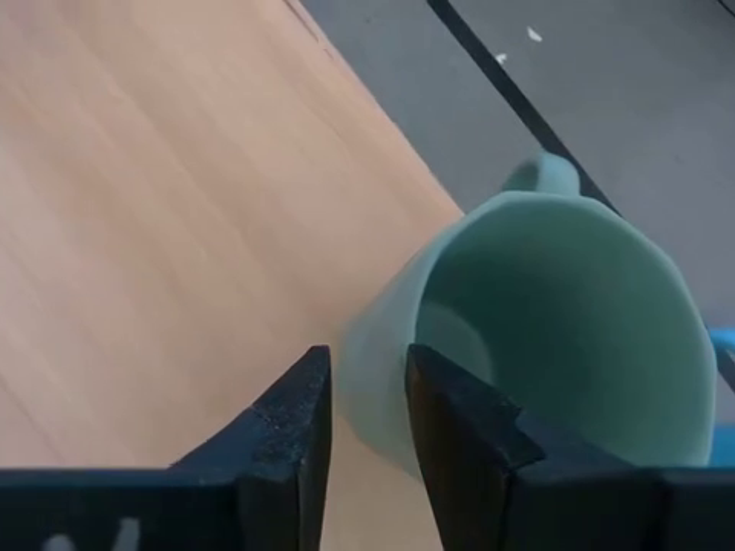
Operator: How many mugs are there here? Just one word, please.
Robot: One
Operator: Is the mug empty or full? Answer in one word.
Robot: Empty
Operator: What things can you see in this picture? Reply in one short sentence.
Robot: A pale green mug, a wooden surface, black gripper fingers, a grey floor with a dark line, and a bit of something blue.
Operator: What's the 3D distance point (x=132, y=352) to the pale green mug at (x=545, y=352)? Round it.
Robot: 0.16 m
